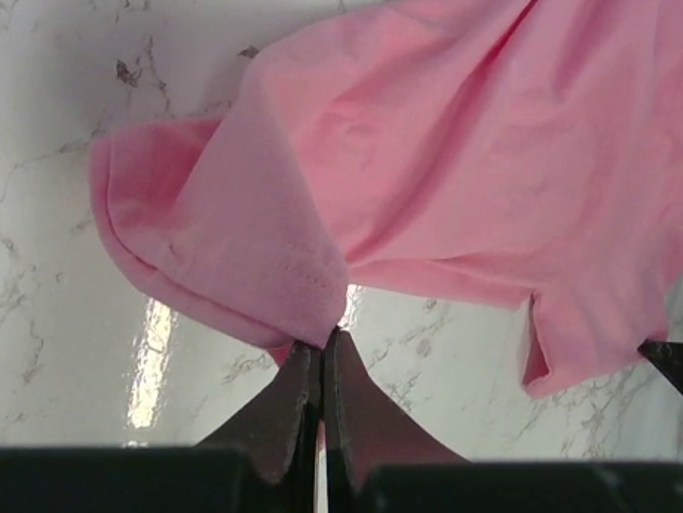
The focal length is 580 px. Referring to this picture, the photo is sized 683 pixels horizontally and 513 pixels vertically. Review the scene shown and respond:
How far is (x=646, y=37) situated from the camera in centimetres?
39.5

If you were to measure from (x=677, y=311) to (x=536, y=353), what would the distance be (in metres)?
0.207

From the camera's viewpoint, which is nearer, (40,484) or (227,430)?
(40,484)

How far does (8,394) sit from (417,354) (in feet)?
0.782

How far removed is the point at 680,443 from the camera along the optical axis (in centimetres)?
62.1

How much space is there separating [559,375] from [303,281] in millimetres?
367

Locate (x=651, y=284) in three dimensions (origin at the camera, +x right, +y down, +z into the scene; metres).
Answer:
(0.267, 0.024, 0.504)

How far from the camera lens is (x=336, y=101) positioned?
29.3 centimetres

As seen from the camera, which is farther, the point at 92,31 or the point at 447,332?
the point at 447,332

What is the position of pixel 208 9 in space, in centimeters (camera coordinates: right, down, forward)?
(-6.2, -11.5, 27.0)

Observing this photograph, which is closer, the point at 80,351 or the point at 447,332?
the point at 80,351

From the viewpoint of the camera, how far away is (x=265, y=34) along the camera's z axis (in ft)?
0.944

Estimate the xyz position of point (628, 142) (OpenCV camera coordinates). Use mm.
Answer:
(208, -83, 426)

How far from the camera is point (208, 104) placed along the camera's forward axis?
0.279 m

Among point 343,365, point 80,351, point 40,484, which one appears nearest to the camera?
point 40,484

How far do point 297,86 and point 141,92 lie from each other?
0.071 m

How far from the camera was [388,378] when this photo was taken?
37.3cm

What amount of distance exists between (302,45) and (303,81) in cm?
1.8

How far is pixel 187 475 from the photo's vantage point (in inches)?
1.33

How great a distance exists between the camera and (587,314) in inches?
18.33

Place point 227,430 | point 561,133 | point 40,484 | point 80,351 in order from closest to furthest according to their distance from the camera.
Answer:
point 40,484 → point 227,430 → point 80,351 → point 561,133

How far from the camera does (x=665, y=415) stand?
59.2cm

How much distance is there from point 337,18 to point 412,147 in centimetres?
7.8
